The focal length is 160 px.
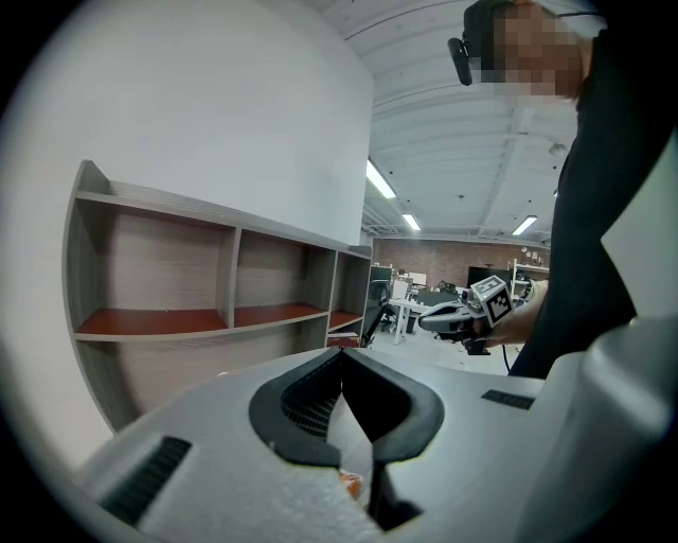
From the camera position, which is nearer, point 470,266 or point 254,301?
point 254,301

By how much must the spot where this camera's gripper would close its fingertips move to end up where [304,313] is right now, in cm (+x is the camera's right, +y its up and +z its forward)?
(-11.3, -8.5, 36.0)

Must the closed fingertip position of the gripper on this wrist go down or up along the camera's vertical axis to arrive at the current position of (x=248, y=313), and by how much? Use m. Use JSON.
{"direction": "down", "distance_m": 0.067}

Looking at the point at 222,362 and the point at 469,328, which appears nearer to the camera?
the point at 469,328

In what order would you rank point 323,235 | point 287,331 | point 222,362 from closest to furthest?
point 222,362
point 287,331
point 323,235

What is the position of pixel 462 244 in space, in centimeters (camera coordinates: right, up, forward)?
(366.4, 69.7, 404.3)

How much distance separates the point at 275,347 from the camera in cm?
51.8

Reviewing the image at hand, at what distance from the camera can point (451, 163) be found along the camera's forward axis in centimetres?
181.6

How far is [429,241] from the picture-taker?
4.46m

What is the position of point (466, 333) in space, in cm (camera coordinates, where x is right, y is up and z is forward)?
(25.9, -13.4, 26.1)

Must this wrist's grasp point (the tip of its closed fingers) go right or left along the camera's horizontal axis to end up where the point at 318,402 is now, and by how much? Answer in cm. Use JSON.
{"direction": "left", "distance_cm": 2.0}

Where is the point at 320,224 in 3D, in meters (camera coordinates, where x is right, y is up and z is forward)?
(-0.075, 0.176, 0.631)

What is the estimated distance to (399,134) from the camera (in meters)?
1.57

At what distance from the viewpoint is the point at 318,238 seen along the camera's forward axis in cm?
61.7

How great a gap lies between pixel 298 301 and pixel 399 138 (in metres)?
2.27

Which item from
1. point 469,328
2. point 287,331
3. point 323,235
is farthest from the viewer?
point 323,235

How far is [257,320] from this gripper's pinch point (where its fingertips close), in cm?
32.6

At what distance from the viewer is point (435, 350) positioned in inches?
92.20

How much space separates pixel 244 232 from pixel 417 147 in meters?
2.43

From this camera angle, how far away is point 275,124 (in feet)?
1.33

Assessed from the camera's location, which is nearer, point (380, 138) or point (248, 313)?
point (248, 313)

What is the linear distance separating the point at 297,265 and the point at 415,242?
4.87m

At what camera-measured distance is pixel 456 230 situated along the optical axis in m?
4.08

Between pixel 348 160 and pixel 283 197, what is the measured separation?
45.8 centimetres

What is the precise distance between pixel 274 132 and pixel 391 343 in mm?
3015

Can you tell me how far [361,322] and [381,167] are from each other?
2.56m

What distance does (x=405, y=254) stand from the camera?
4.74 metres
